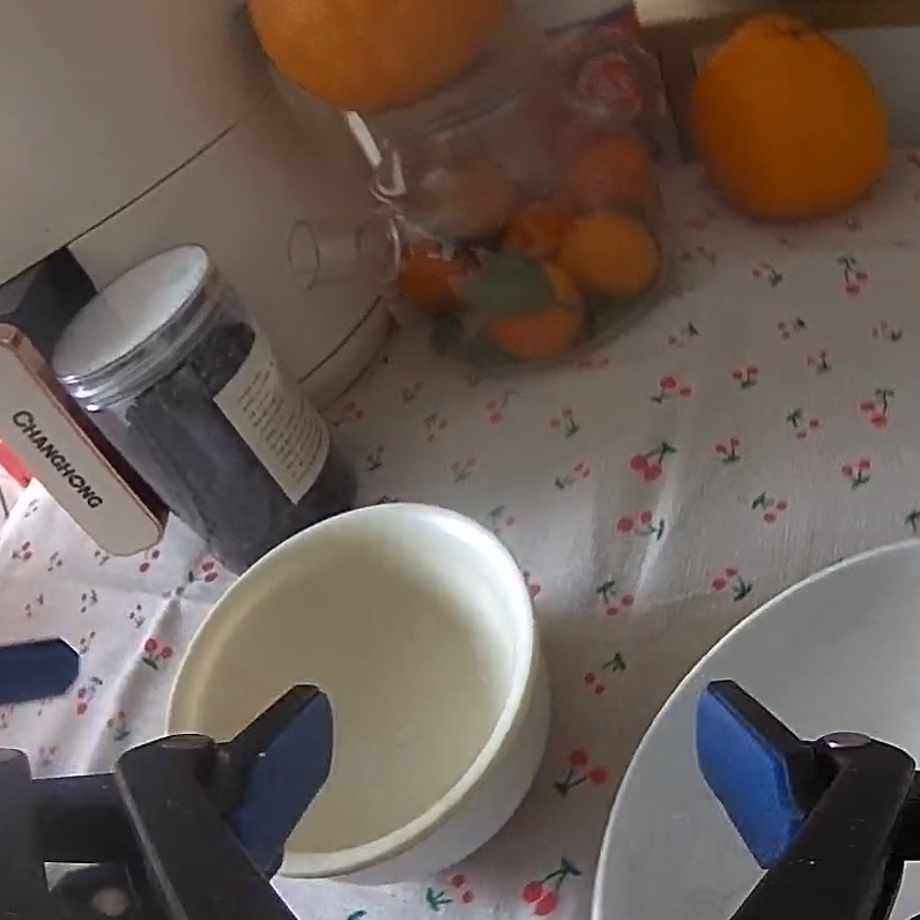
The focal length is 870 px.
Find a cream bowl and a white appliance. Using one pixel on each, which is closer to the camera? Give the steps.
Cream bowl: at (400, 610), depth ≈ 21.9 cm
White appliance: at (47, 73), depth ≈ 26.2 cm
Comparison: 21.9 < 26.2
Closer: cream bowl
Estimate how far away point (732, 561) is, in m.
0.269
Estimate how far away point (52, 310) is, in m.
0.295
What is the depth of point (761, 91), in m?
0.336
